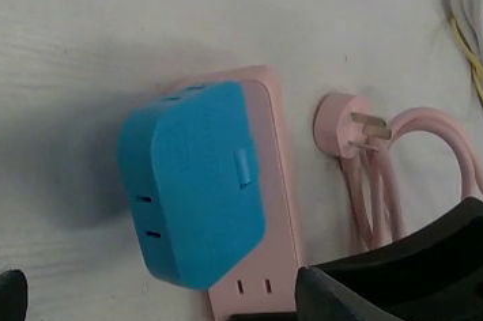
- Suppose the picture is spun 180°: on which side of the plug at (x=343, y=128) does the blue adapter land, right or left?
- right
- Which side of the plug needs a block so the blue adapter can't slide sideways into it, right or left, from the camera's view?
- left
